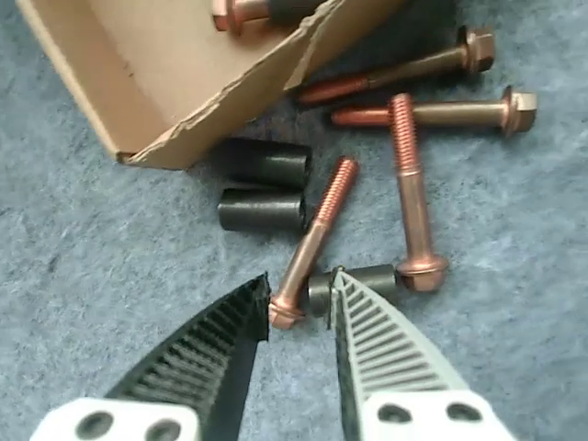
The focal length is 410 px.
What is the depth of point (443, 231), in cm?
16.8
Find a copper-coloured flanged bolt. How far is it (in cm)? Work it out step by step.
Pixel: (317, 229)
Edge pixels: (279, 327), (345, 157)
Apparent size = sqrt((345 - 279)**2 + (327 - 157)**2) = 182 px
Actual size ~ 7.5 cm
Distance = focal length * actual size / apparent size = 410 * 7.5 / 182 = 16.9 cm
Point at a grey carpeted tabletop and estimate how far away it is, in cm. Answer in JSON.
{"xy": [83, 239], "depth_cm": 20.1}
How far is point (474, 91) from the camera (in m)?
0.164
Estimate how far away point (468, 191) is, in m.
0.166
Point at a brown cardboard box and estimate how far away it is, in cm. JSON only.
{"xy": [138, 84], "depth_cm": 19.1}
